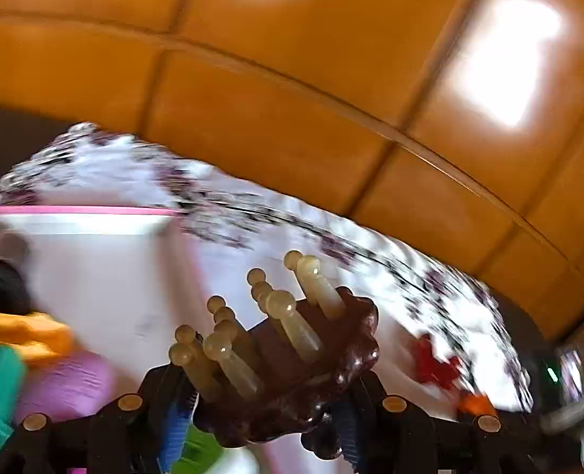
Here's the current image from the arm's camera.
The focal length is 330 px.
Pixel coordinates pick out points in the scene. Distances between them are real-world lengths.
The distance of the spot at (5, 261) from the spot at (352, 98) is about 47.6cm.
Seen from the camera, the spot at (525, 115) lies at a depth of 47.9cm.
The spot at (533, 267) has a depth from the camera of 71.9cm.
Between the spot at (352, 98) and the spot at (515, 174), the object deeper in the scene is the spot at (515, 174).
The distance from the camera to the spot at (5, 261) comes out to 15.6cm.
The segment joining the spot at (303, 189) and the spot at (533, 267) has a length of 68.0cm.
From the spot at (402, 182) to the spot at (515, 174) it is 26.6cm.
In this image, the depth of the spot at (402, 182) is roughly 56.0cm.
